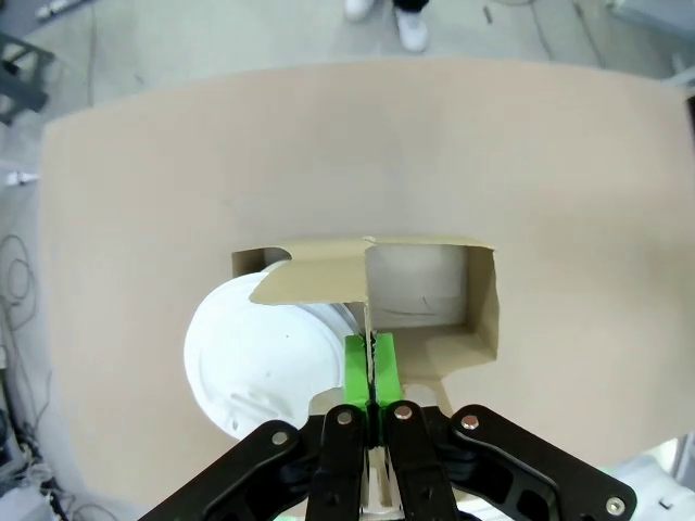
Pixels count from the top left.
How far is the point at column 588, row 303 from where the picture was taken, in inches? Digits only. 18.0
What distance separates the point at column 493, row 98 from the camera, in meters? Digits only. 0.456
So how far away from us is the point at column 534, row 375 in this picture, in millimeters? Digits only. 460
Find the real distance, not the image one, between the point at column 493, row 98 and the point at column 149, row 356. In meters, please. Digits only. 0.565
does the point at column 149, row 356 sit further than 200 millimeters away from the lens Yes
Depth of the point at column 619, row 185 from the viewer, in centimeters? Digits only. 45.3
